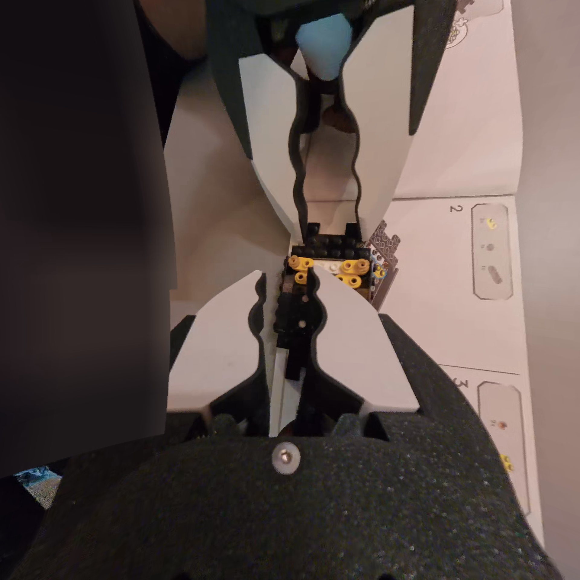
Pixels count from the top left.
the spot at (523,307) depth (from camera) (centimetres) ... 12.6
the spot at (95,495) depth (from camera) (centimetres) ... 4.8
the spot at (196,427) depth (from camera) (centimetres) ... 6.1
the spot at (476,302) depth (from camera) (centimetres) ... 13.2
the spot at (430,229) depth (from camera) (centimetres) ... 14.6
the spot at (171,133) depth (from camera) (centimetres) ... 22.6
